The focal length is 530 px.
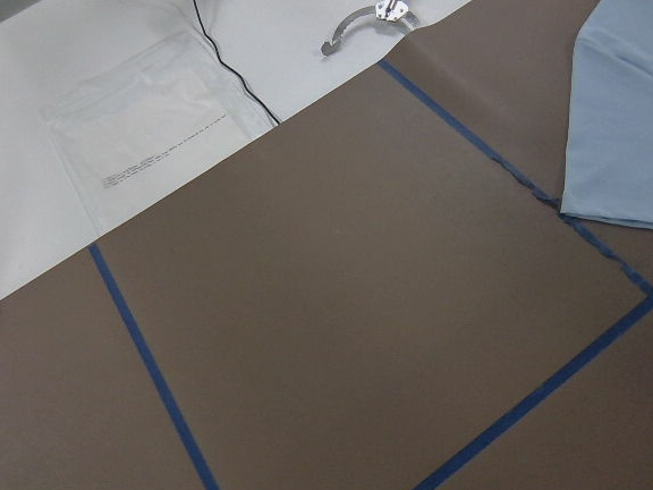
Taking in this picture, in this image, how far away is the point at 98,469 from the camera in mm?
460

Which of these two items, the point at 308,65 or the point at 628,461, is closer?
the point at 628,461

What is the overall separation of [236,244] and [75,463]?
24.8cm

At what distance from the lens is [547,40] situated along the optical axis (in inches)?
24.65

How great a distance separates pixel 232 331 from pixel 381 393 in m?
0.152

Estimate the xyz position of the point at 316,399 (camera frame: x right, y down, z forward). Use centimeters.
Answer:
(-0.8, 13.6, 46.2)

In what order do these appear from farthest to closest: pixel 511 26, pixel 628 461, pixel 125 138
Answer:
pixel 125 138
pixel 511 26
pixel 628 461

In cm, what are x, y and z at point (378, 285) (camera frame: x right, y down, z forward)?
(5.0, 3.9, 50.6)

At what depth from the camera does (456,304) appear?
485 mm

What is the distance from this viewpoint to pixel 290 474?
43.5 centimetres

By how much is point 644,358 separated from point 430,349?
17.6 cm

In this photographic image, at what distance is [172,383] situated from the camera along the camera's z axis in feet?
1.602

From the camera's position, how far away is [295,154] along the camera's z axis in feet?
1.960

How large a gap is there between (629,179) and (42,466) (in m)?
0.614

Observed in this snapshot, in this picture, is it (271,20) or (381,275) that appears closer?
(381,275)

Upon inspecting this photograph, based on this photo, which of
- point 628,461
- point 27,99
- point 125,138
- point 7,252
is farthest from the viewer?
point 27,99

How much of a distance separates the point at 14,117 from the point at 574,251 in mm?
855

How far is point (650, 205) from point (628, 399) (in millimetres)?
192

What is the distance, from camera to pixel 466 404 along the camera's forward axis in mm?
442

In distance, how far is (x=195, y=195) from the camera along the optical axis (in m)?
0.590

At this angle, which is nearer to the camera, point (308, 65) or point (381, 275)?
point (381, 275)

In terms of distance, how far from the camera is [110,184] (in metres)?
0.761

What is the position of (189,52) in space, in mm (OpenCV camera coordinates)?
(-225, -317, 872)
